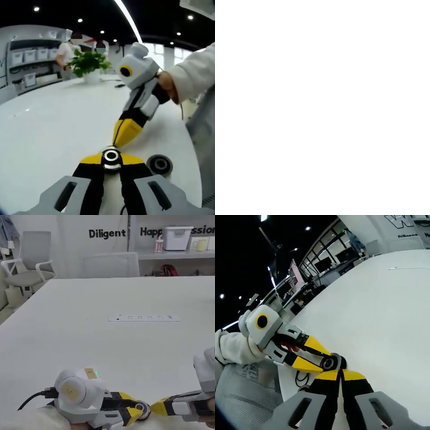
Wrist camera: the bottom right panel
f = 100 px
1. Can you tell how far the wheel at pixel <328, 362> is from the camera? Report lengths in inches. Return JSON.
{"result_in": 5.4}
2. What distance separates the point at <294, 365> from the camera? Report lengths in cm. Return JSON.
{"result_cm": 13.9}
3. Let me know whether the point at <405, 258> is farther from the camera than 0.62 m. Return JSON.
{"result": false}
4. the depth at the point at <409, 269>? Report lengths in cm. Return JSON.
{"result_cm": 18.7}
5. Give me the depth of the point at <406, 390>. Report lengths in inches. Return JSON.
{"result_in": 1.9}
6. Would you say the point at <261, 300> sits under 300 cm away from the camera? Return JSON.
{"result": false}
